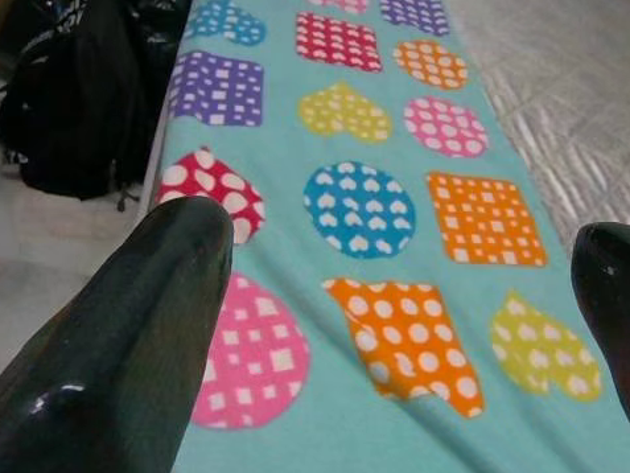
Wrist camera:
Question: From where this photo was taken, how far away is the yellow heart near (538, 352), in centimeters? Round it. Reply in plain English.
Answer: The yellow heart near (538, 352) is at a depth of 53 cm.

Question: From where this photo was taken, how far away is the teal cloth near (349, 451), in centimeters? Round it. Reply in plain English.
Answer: The teal cloth near (349, 451) is at a depth of 40 cm.

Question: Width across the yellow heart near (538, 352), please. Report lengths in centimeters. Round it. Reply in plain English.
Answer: Side to side, the width of the yellow heart near (538, 352) is about 12 cm.

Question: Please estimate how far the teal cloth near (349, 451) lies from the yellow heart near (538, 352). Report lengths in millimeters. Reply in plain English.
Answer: A straight line from the teal cloth near (349, 451) to the yellow heart near (538, 352) would be 223 mm long.

